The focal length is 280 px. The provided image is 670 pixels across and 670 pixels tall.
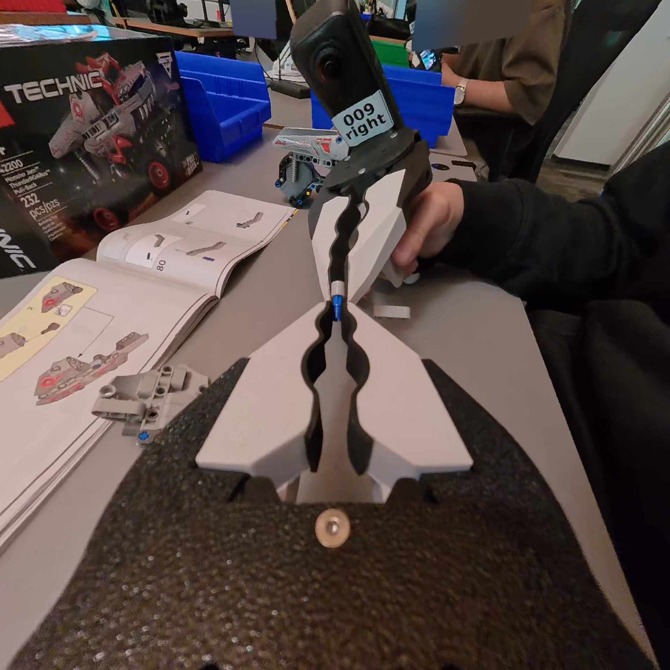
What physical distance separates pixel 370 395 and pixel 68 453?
181mm

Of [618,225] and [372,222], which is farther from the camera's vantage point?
[618,225]

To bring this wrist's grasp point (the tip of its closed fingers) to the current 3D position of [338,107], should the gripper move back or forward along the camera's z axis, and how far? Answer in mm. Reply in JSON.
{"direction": "forward", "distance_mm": 52}

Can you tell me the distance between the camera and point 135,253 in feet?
0.845

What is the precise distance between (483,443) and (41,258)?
0.354m

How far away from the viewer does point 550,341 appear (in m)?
0.258

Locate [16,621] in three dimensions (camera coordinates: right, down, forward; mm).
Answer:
(-131, 118, 116)

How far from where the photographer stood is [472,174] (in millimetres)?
522

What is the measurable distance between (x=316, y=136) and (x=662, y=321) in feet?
1.158

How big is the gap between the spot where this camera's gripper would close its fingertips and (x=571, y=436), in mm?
187

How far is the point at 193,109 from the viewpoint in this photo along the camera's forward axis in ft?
1.287

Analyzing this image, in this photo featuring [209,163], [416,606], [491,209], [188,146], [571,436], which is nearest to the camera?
[416,606]

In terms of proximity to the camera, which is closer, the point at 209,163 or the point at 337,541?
the point at 337,541

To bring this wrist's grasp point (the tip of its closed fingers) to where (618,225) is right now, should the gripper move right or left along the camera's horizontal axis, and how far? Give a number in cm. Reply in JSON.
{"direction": "right", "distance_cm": 26.9}

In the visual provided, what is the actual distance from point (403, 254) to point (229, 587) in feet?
0.596

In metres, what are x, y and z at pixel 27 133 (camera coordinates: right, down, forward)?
(-0.232, -0.152, 0.212)

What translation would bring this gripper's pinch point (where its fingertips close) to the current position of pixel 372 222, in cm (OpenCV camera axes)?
(2.2, -5.1, 1.2)

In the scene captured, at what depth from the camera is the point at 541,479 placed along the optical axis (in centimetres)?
6.2

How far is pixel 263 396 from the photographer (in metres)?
0.082

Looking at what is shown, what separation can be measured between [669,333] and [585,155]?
13.782 feet

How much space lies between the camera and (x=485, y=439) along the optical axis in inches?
2.76

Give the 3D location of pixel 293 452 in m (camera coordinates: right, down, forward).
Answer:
(-0.010, 0.028, 0.068)

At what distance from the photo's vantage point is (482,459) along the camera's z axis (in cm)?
6.6

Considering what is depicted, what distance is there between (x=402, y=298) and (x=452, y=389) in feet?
0.651

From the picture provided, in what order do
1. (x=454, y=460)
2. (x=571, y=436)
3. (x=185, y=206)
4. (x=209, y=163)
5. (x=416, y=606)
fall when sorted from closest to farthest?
1. (x=416, y=606)
2. (x=454, y=460)
3. (x=571, y=436)
4. (x=185, y=206)
5. (x=209, y=163)

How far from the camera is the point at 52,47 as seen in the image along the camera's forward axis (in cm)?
21.7

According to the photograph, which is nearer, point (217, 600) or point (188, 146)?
point (217, 600)
